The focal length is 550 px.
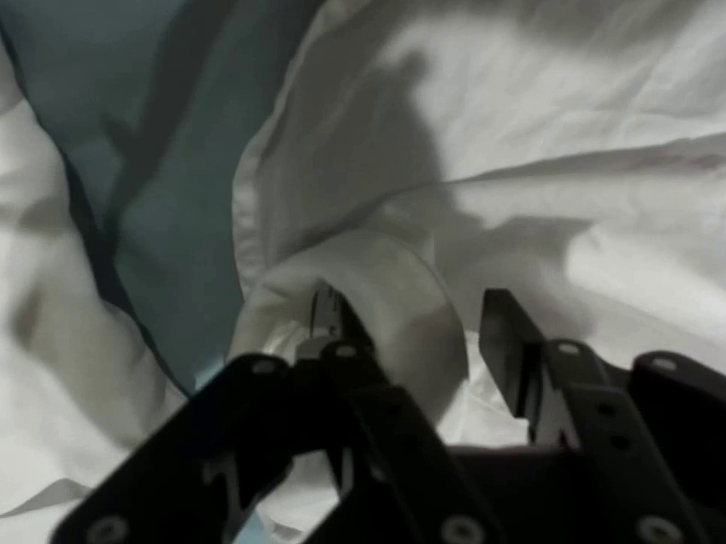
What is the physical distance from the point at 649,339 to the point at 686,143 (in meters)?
0.063

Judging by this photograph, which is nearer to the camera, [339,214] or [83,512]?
[83,512]

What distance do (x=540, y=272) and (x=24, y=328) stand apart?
16.7 centimetres

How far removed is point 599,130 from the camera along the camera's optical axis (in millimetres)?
176

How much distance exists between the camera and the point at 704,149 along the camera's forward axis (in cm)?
17.2

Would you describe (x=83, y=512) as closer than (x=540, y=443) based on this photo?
Yes

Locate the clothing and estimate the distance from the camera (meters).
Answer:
(404, 290), 0.153 meters

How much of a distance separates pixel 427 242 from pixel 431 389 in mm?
48

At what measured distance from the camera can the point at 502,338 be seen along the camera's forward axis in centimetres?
15.7

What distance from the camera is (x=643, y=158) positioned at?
17.6 cm

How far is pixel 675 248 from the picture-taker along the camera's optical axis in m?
0.175

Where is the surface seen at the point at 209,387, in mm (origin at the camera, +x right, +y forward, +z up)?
(-31, 111, -24)

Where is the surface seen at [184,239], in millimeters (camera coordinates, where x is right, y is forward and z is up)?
(-62, 189, 11)

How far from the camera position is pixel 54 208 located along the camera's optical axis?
0.532ft

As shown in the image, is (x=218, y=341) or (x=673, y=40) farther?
(x=218, y=341)

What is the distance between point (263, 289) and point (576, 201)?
10.1cm

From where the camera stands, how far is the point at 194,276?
0.639 feet

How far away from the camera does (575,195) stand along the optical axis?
0.177 metres
